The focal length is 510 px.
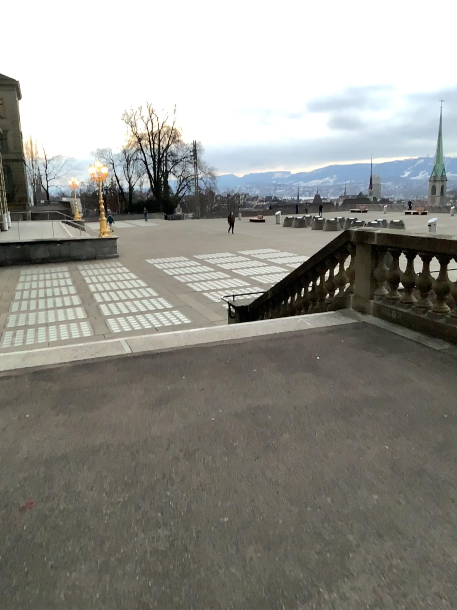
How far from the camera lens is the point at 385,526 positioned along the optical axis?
2408 millimetres

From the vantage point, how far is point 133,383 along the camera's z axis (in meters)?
4.41

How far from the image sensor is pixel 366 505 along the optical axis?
8.46 feet

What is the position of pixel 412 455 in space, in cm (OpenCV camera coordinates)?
(111, 95, 306)

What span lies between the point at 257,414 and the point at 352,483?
1.06m

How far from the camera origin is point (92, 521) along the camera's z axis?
2518mm

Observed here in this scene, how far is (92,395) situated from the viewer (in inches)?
163

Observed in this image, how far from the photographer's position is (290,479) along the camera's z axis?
9.31ft

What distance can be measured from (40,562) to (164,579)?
58 cm

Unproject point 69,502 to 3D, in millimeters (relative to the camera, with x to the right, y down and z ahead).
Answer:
(-843, 1087, 2689)

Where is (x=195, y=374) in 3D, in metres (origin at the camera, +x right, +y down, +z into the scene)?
(-0.30, 0.69, 4.62)

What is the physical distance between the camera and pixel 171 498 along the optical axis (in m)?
2.70

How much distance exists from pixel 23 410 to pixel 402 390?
2980 millimetres

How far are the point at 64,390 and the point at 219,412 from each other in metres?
1.40

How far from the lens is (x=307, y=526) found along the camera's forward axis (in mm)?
2422

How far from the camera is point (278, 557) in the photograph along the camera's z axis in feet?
7.28

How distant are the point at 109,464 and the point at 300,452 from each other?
1.17 metres
